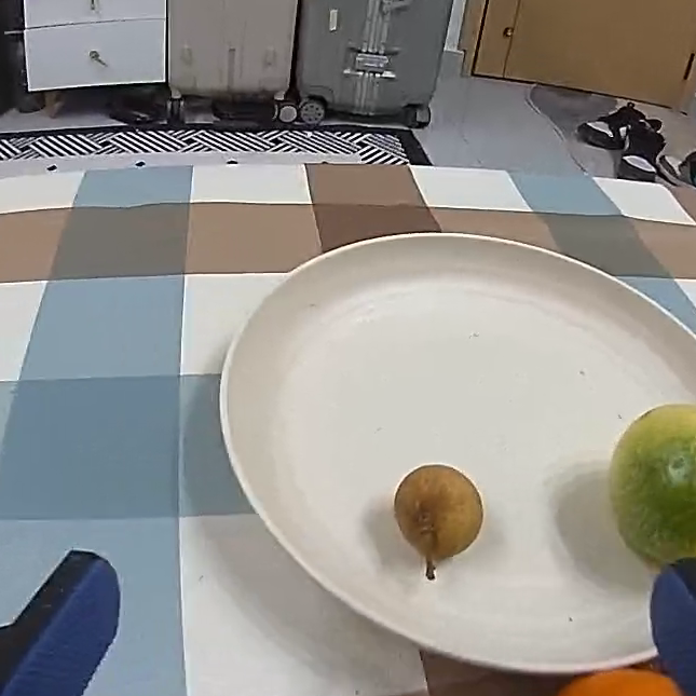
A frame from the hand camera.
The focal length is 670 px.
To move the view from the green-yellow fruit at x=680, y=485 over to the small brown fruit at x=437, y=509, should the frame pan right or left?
left
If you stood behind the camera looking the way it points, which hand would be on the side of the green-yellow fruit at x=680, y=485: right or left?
right
